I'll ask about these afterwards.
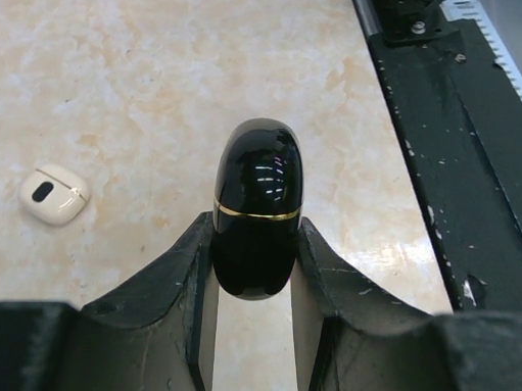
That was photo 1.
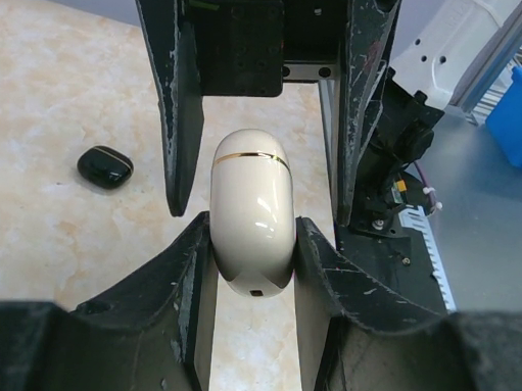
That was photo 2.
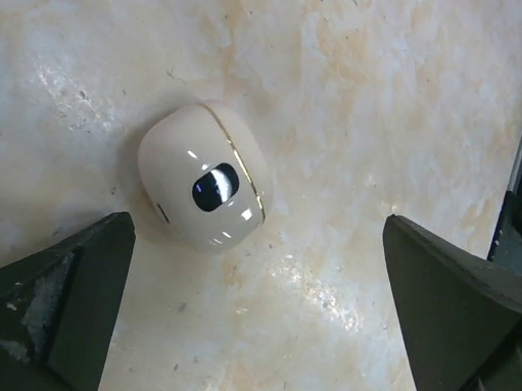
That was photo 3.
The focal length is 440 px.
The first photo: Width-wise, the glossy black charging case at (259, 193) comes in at 0.8 inches.
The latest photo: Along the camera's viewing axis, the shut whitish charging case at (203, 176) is 5.6 inches out.
